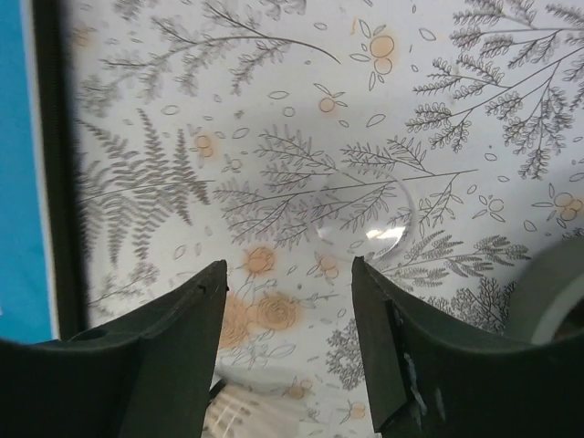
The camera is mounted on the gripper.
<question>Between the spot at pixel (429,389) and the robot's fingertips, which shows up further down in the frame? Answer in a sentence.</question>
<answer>The spot at pixel (429,389) is further down in the frame.</answer>
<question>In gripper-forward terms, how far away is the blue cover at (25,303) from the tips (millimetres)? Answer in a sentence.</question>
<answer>Ignoring sideways offset, the blue cover at (25,303) is ahead of the fingertips along the gripper's axis by 33 mm.</answer>
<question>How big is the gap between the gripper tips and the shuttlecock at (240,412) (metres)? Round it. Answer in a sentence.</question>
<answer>Distance from the claw tips to the shuttlecock at (240,412) is estimated at 0.14 m.</answer>
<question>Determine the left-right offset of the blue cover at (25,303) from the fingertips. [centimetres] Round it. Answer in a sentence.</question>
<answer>To line the gripper up with the blue cover at (25,303), it needs to move 18 cm to the left.</answer>
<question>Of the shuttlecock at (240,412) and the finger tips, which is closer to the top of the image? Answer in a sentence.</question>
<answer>The finger tips are closer to the top edge than the shuttlecock at (240,412).</answer>
